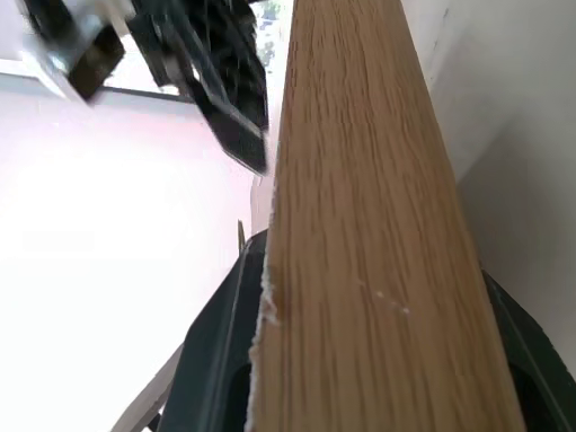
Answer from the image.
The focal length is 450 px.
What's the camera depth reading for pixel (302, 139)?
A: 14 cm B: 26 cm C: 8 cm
C
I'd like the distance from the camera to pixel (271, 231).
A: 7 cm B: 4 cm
A
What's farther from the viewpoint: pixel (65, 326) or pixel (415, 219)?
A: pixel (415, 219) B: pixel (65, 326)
B
